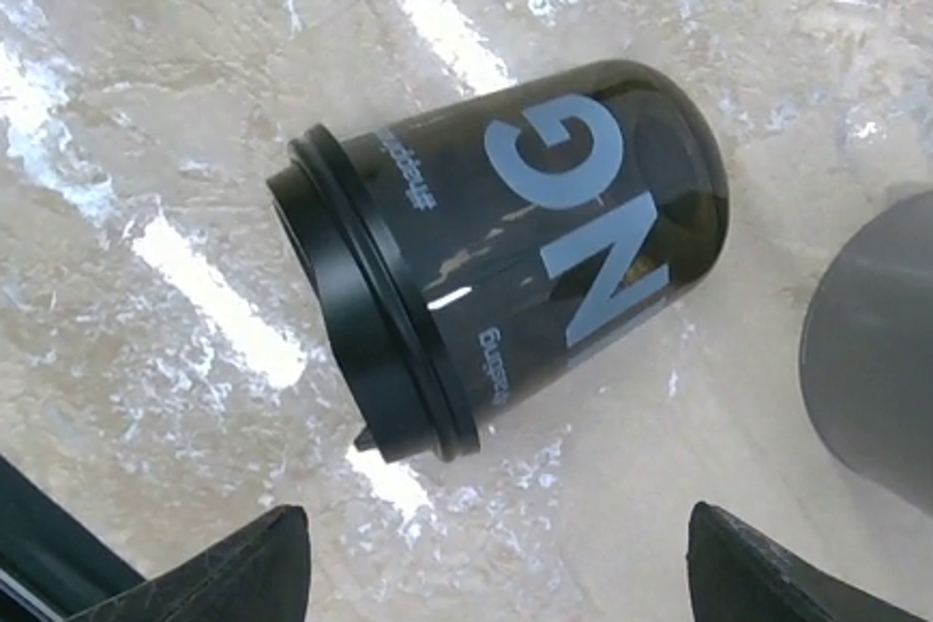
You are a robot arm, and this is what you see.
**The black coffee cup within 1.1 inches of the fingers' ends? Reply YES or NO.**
NO

